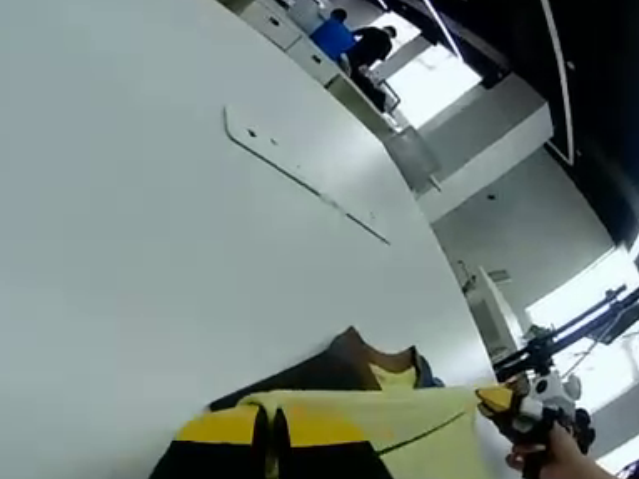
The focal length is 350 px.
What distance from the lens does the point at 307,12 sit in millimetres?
2353

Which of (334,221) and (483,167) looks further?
(483,167)

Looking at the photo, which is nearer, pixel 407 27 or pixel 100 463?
pixel 100 463

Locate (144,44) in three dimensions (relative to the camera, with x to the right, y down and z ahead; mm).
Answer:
(-161, -194, 272)

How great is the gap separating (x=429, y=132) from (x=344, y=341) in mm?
4745

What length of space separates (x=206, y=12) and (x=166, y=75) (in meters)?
0.376

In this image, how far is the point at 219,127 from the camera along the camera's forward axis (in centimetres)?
29.0

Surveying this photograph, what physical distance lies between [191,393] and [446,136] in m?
4.736

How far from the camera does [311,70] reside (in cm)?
222.6

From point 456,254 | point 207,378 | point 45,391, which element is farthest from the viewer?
point 456,254

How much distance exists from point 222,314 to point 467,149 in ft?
14.762

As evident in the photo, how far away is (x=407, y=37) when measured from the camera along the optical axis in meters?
5.861

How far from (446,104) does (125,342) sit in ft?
19.178

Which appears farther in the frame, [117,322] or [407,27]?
[407,27]

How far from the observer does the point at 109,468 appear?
8.4 cm

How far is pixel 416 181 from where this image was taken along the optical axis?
281.1cm

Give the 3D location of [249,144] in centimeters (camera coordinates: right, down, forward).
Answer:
(-6.3, -8.9, 31.3)

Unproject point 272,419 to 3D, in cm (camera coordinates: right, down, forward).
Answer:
(-1.5, 6.5, 11.5)

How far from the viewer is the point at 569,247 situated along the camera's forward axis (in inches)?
158.92

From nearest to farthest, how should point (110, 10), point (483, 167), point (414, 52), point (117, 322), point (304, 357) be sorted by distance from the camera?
1. point (117, 322)
2. point (304, 357)
3. point (110, 10)
4. point (483, 167)
5. point (414, 52)

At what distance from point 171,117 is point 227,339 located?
0.568 ft

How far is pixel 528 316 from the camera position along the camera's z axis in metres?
4.146

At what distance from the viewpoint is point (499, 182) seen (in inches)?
192.54
